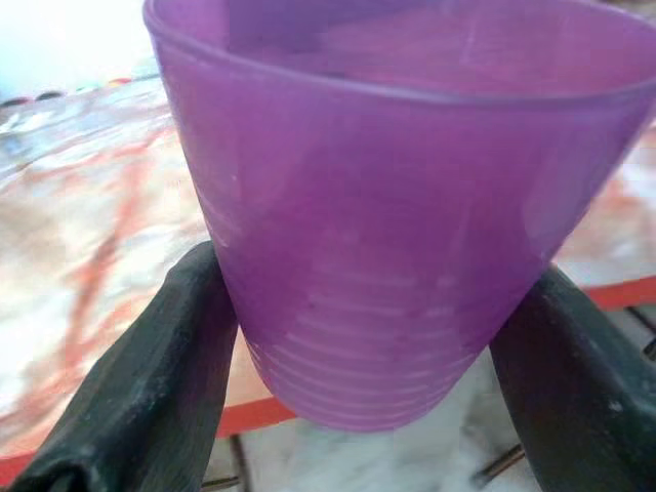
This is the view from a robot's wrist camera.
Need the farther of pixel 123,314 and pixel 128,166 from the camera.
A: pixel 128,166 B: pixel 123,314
A: pixel 128,166
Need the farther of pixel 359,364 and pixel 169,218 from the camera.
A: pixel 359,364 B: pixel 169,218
B: pixel 169,218
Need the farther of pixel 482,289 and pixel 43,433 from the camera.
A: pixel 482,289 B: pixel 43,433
B: pixel 43,433
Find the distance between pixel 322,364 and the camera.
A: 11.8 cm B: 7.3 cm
B: 7.3 cm
